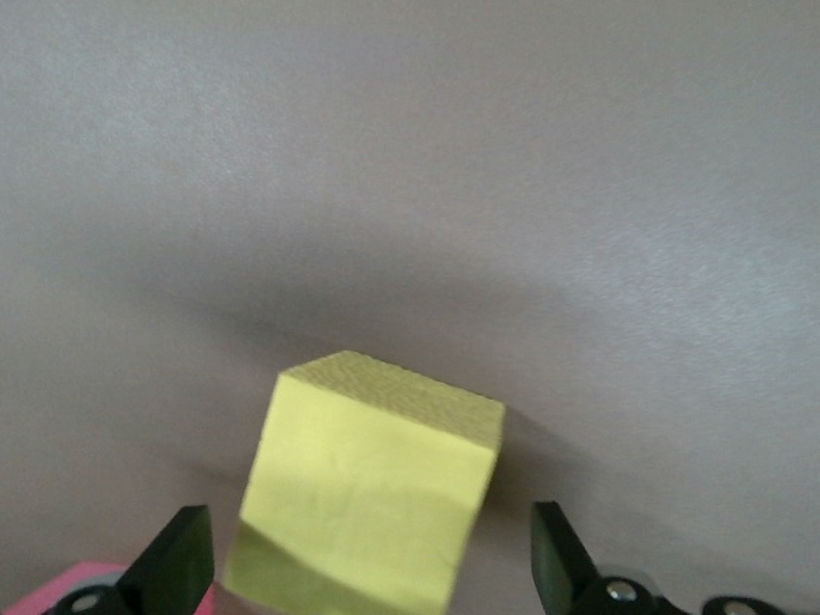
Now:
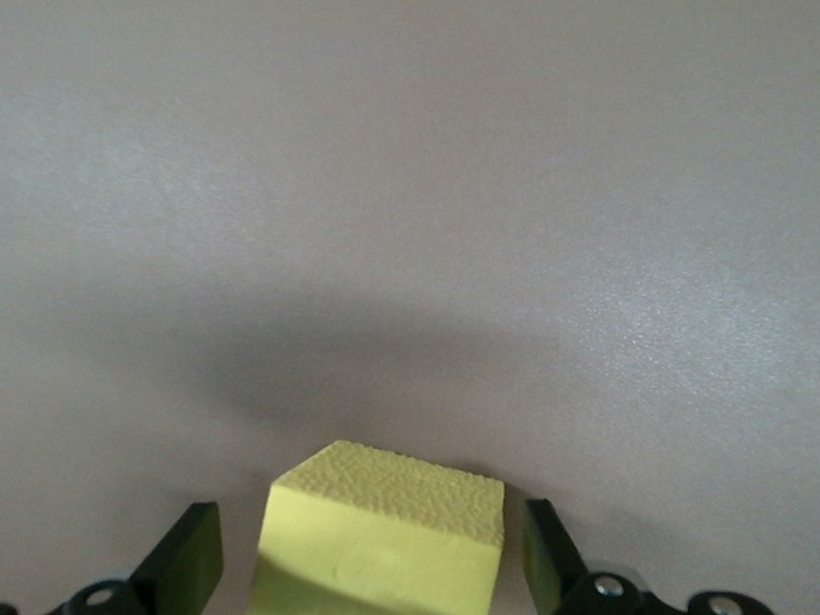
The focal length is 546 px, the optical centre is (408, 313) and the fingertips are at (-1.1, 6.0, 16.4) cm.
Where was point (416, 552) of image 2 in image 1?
[412, 447]
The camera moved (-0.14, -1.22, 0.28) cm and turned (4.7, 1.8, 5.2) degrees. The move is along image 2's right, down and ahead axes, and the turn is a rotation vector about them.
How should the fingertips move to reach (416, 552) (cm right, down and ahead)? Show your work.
Match in image 1: (412, 447)
Lens distortion: small
Corrected for the turn = (412, 447) rotated by (-4.7, -1.8, -5.2) degrees = (409, 495)
Parallax in y = 495 - 552 = -57 px
Pixels from centre = 495 - 313 = 182 px
Depth = (focal length * move down - pixels from centre * move ahead) / parallax = (546 * (-1.22) - 182 * 0.28) / (-57) = (-666.12 - 50.96) / (-57) = -717.08 / (-57) = 12.6 cm
Right of the camera = (x - centre x) * depth / focal length = (416 - 408) * 12.6 / 546 = 0.2 cm
Down from the camera = (y - centre y) * depth / focal length = (552 - 313) * 12.6 / 546 = 5.5 cm
From the fingertips = (right, down, depth) - fingertips = (0.2, 5.5, 12.6) - (-1.1, 6.0, 16.4) = (1.3, -0.5, -3.8) cm
Would the fingertips close on that exact spot? maybe
